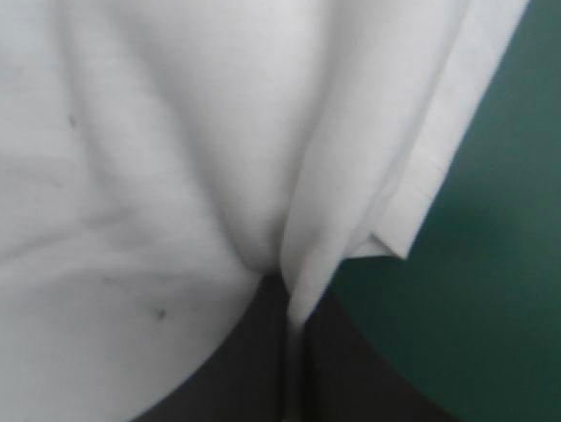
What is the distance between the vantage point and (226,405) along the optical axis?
0.068 meters

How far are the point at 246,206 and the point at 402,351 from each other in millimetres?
59

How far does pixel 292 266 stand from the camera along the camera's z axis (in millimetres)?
114

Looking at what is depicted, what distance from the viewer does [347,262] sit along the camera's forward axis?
123mm

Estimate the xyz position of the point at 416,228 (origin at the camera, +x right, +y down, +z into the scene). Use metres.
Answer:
(0.034, 0.004, 0.119)

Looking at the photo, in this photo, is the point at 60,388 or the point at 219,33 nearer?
the point at 219,33

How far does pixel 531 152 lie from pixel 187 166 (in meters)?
0.082

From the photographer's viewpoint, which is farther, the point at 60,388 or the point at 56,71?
the point at 60,388

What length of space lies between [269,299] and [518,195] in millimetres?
65

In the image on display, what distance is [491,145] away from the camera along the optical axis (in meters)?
0.111

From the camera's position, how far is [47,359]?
0.132 metres

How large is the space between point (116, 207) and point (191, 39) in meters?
0.045

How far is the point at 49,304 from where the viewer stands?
126 mm

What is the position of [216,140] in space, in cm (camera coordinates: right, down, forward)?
(-1.5, -1.6, 11.0)

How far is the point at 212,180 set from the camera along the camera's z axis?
0.116 m

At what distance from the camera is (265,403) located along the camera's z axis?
0.227 ft
